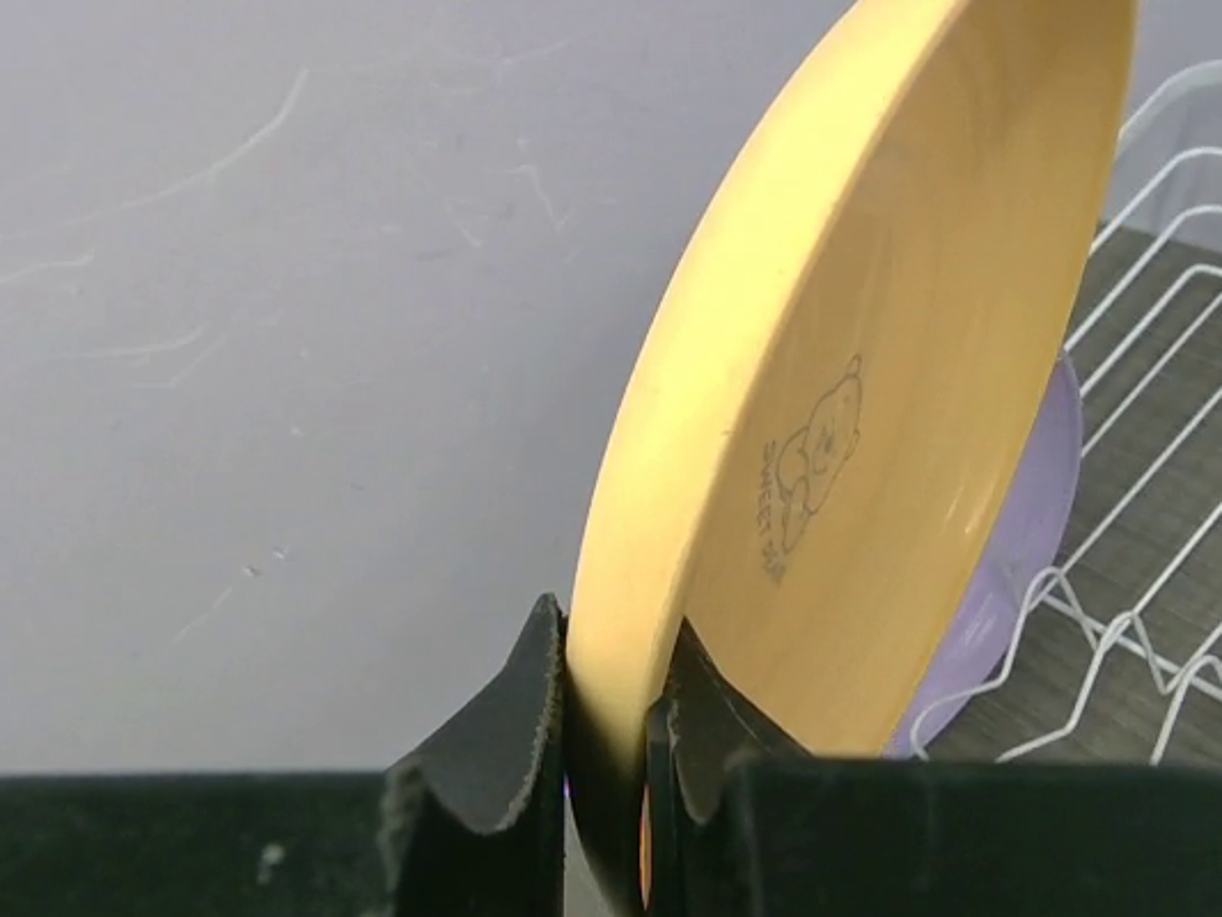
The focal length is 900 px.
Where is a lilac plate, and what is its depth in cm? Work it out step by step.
Pixel: (1025, 542)
Edge pixels: (932, 738), (1081, 403)
Apparent size = sqrt((1081 - 932)**2 + (738 - 403)**2) = 367 px
Real size ~ 14.7 cm
Distance from the camera = focal length * real size / apparent size = 900 * 14.7 / 367 = 36.0 cm
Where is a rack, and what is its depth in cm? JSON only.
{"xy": [1209, 583], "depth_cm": 36.2}
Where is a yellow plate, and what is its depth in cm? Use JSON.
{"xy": [842, 377], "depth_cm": 18.5}
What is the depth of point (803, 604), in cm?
21.0
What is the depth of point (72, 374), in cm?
30.6
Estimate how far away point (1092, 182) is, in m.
0.20
